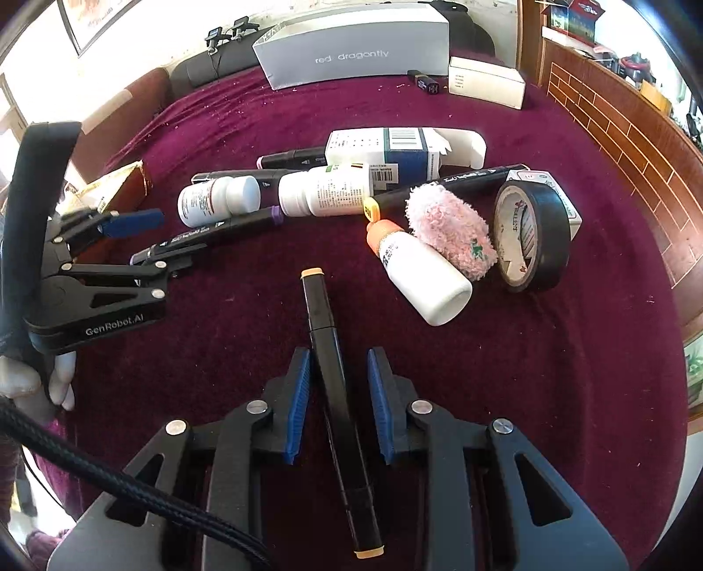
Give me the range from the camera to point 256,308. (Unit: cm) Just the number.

15.2

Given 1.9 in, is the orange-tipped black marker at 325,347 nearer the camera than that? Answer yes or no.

no

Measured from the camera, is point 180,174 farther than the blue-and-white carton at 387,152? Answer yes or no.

yes

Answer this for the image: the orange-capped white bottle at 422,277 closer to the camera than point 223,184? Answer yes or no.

yes

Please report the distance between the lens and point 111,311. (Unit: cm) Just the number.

9.5

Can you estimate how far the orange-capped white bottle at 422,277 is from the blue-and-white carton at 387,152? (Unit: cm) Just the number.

8.9

